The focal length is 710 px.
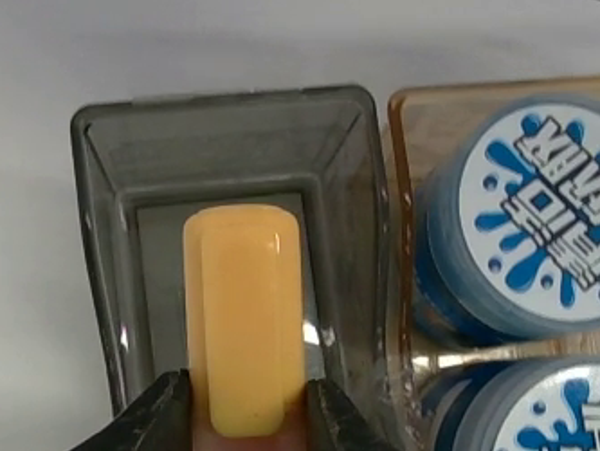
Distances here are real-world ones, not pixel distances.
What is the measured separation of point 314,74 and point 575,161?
4.25 inches

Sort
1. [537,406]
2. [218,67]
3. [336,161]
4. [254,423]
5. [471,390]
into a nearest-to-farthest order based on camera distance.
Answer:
[254,423]
[537,406]
[471,390]
[336,161]
[218,67]

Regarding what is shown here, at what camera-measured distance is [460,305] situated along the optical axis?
0.637ft

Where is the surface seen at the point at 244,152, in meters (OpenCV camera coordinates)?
(-0.017, -0.022, 0.218)

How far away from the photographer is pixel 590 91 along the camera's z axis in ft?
0.663

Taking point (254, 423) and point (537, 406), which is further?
point (537, 406)

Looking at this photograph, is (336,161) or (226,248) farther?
(336,161)

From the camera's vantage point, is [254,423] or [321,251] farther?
[321,251]

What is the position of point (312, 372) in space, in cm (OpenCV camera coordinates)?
(0.4, 5.0, 23.4)

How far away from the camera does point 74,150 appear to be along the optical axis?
0.179 meters

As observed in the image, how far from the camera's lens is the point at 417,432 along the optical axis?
0.192 m

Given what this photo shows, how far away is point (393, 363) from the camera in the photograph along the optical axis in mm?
199

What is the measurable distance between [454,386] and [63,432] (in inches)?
4.93

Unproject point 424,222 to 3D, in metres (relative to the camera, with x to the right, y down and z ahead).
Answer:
(0.033, 0.000, 0.192)

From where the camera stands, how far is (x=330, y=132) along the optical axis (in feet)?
0.693

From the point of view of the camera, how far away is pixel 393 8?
27.7 centimetres

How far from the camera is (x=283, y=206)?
248mm

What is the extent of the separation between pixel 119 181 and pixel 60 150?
0.033 metres

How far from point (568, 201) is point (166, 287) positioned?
0.128 m

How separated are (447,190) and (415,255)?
0.025 m

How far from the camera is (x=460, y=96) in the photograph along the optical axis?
19.5 centimetres

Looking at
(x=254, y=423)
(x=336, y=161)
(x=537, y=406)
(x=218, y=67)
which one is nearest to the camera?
(x=254, y=423)

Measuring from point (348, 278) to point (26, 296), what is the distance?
0.107m
